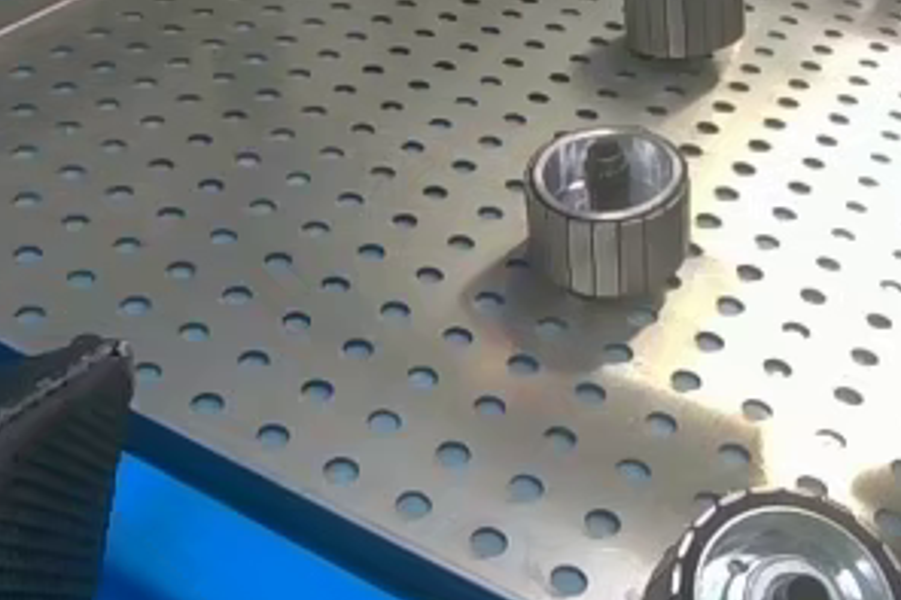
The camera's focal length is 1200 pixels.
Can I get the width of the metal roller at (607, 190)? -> Approximately 0.034 m.
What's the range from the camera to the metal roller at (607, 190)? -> Approximately 0.262 m.
